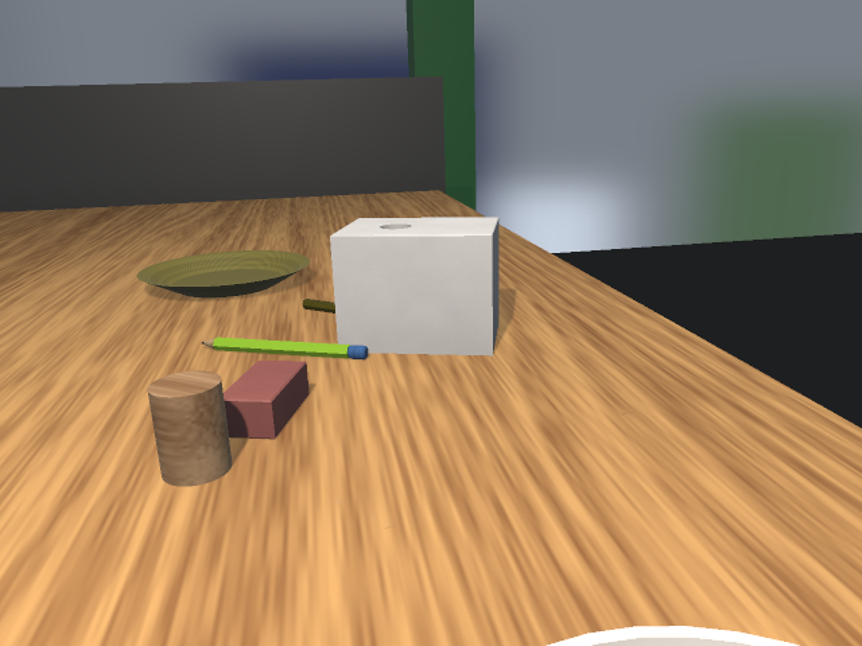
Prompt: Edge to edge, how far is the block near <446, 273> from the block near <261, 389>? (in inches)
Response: 2.5 inches

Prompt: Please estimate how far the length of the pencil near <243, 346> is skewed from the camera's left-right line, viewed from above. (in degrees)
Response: 15 deg

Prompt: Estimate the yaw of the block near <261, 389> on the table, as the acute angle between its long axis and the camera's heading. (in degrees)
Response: 8 deg

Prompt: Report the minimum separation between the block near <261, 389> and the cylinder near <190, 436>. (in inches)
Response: 0.5 inches

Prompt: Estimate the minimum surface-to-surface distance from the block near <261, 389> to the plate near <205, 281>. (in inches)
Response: 7.1 inches

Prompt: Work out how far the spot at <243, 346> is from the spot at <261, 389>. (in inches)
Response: 4.3 inches

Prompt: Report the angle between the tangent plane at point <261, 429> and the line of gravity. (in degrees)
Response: 0 deg

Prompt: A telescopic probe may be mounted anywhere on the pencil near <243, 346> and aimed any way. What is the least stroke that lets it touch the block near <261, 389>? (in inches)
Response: 2.0 inches

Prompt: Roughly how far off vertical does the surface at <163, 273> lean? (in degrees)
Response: 61 deg

